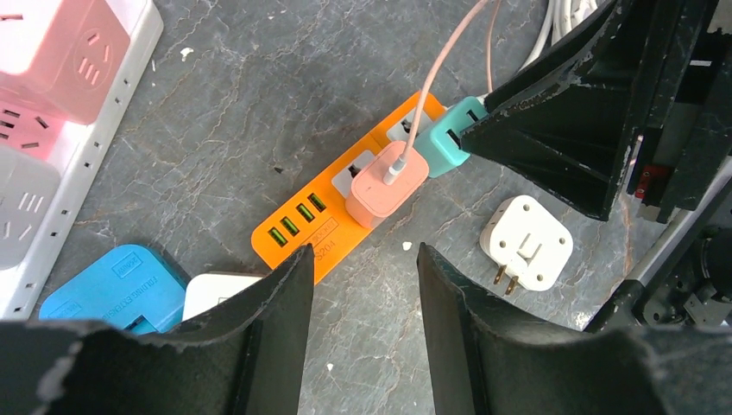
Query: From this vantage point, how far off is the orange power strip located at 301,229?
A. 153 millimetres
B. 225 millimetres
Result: B
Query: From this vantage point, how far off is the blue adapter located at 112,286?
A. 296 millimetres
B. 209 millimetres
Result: B
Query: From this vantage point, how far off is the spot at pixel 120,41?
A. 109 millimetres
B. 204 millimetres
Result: B
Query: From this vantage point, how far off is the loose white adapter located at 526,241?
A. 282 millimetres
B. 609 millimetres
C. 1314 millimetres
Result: A
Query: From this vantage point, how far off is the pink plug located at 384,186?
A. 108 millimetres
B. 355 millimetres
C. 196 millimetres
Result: C
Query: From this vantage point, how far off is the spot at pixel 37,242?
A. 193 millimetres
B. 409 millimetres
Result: A
